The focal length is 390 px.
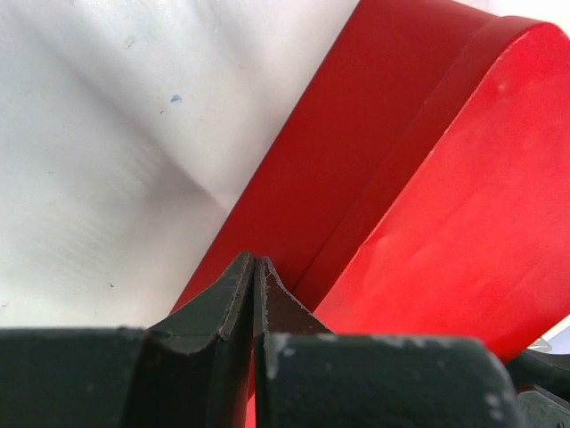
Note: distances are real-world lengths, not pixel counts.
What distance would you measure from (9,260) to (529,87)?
18.5 centimetres

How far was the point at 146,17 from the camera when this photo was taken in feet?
0.373

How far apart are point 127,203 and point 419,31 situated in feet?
0.395

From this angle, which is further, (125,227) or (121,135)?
(125,227)

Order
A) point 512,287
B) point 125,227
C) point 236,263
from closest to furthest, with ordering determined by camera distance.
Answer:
1. point 236,263
2. point 125,227
3. point 512,287

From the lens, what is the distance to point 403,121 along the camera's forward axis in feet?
0.392

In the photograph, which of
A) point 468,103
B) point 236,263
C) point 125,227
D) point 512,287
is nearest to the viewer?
point 468,103

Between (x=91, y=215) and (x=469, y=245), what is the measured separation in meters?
0.144

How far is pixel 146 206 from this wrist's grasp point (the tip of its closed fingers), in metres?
0.051

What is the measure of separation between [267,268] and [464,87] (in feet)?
0.251

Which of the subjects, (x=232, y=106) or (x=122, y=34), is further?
(x=232, y=106)

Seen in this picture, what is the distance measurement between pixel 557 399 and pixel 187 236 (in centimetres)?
24.0

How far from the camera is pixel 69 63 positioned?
0.366 ft

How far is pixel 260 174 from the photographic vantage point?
0.552 ft

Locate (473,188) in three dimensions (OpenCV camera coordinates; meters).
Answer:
(0.060, -0.008, 0.124)

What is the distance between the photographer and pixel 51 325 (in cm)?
17.9

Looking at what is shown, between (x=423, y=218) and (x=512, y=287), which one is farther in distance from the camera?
(x=512, y=287)

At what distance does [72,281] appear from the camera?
0.162 metres

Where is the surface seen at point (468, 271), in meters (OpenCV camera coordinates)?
(0.073, 0.023, 0.155)

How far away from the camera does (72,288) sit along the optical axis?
0.164m

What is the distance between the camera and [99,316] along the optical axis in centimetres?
18.3

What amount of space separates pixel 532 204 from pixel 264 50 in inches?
4.40

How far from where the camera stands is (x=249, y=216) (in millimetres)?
168

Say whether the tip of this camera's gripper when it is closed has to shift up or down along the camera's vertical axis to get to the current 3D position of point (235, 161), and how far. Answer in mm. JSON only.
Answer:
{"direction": "up", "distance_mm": 41}

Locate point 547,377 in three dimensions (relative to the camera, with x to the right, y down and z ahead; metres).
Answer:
(0.189, 0.118, 0.282)

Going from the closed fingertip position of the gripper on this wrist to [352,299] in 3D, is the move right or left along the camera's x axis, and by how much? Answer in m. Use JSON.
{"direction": "right", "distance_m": 0.035}

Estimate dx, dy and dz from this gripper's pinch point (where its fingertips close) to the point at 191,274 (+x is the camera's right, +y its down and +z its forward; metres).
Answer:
(-0.036, 0.012, 0.045)
